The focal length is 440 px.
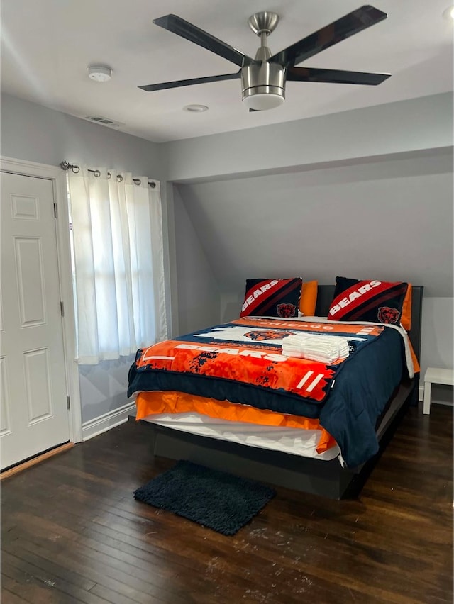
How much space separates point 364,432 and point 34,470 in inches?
84.4

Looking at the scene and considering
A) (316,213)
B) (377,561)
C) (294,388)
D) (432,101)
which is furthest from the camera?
(316,213)

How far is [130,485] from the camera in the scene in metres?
2.70

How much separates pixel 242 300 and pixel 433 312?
203 cm

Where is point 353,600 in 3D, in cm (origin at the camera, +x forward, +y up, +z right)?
(177, -120, 51)

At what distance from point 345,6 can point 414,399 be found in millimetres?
3186

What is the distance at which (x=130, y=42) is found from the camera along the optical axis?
2170 mm

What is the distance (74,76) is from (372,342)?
250 cm

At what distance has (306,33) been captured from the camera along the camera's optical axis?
7.02 feet

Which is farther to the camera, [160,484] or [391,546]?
[160,484]

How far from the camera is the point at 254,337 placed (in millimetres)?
3268

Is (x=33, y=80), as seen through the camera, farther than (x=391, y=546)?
Yes

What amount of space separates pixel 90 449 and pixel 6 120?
7.58 feet

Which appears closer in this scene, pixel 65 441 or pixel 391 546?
pixel 391 546

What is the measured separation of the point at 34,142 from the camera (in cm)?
299

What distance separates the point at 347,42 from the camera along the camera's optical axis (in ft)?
7.29

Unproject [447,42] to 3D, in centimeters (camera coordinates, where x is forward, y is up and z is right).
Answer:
(226, 132, 113)

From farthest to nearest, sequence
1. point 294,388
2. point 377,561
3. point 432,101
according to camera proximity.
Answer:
point 432,101 → point 294,388 → point 377,561

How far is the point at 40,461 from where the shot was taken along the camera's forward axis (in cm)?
306

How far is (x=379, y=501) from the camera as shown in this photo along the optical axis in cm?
246

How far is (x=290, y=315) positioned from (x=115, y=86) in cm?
243

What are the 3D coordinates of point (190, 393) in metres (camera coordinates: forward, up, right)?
(2.70, -0.56, -0.22)

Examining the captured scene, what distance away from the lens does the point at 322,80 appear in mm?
1989
